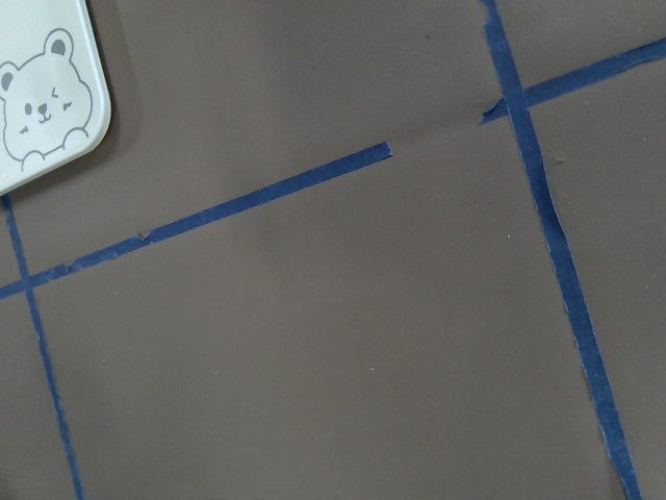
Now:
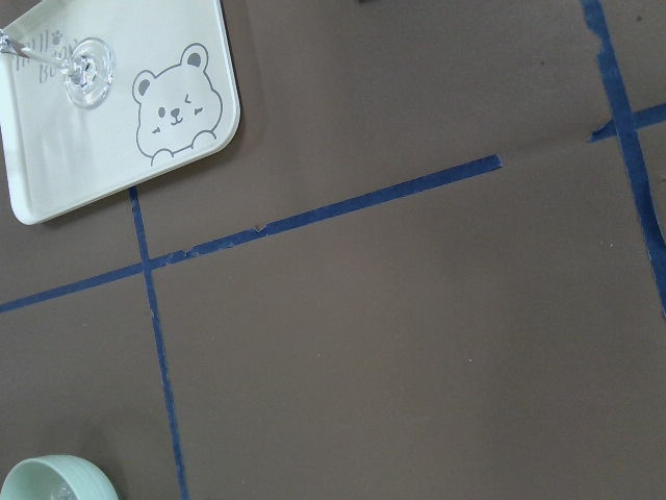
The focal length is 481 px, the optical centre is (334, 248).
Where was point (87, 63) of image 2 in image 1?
out of view
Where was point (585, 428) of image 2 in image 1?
[493, 435]
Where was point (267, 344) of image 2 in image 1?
[162, 363]
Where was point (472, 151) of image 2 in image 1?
[361, 139]
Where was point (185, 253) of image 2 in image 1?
[67, 267]
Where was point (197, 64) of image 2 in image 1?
[61, 52]
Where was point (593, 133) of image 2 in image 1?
[484, 114]
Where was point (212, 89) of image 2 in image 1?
[80, 80]
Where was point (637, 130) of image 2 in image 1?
[529, 109]
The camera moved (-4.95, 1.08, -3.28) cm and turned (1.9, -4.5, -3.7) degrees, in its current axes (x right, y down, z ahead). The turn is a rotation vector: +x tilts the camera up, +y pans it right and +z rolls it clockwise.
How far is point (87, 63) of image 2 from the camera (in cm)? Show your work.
Same point in image 1: out of view, so can't triangulate
Estimated depth ~ 48.1 cm
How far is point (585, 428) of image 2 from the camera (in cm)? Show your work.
Same point in image 1: (493, 435)
Lens distortion: small
With the camera's turn undone = (493, 435) rotated by (-1.9, 4.5, 3.7) degrees = (525, 471)
Disparity in x = 525 - 585 = -60 px
Pixels from centre = 525 - 334 = 191 px
Depth = (focal length * move right - pixels from centre * move ahead) / disparity = (481 * (-4.95) - 191 * (-3.28)) / (-60) = (-2380.95 - (-626.48)) / (-60) = -1754.47 / (-60) = 29.2 cm
